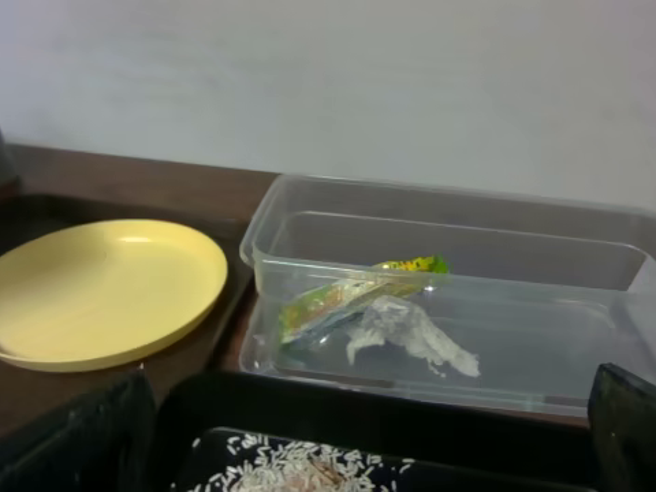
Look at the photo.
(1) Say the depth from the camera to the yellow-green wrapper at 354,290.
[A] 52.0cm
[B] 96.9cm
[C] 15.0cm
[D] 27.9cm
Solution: [D]
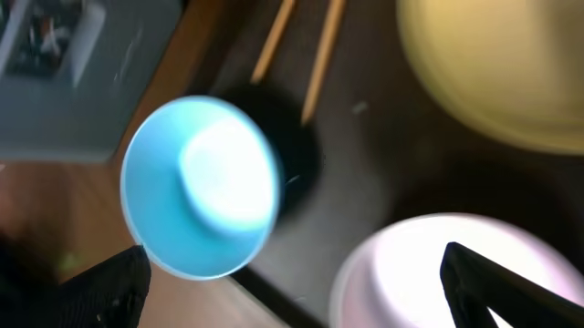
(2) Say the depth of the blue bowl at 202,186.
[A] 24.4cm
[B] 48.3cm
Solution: [A]
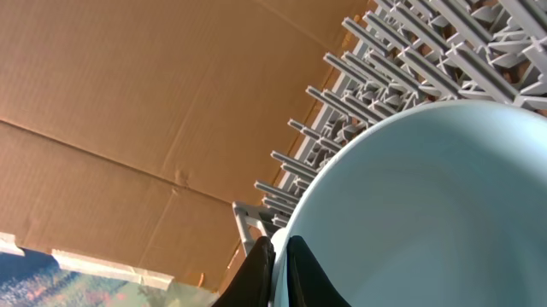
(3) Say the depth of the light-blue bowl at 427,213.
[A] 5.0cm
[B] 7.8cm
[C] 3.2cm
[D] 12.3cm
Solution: [D]
